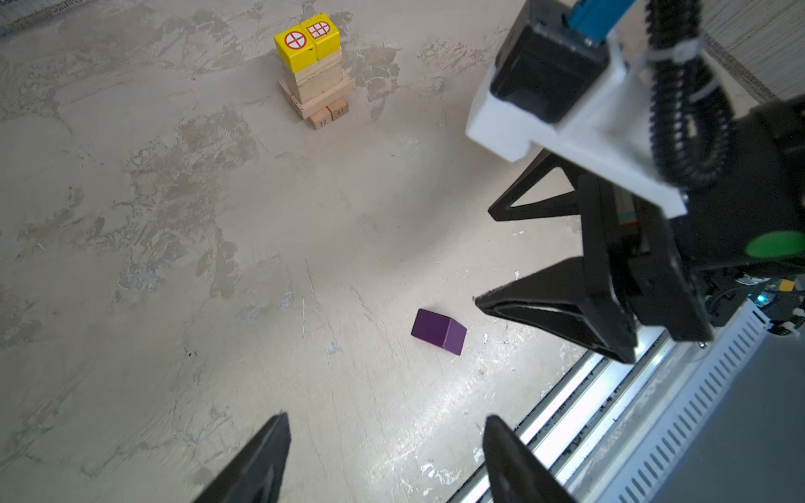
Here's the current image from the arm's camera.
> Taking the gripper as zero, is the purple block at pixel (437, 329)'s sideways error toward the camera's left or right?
right
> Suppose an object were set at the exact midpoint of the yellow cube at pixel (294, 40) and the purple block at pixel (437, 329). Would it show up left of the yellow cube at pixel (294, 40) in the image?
no
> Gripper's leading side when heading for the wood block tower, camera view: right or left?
left
